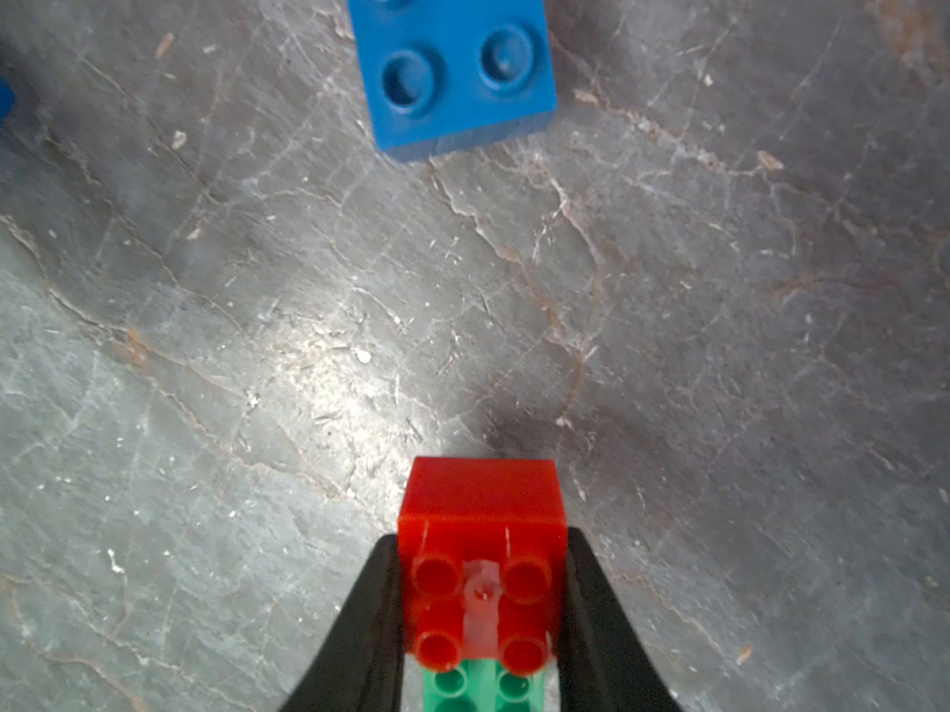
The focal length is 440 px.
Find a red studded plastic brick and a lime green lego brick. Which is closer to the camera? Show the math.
Red studded plastic brick: pixel (483, 511), depth ≈ 8.5 cm
Lime green lego brick: pixel (475, 695), depth ≈ 11.4 cm
Depths: 8.5 < 11.4
Closer to the camera: red studded plastic brick
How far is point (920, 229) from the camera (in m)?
0.109
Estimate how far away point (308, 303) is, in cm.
12.2
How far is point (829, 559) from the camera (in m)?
0.124
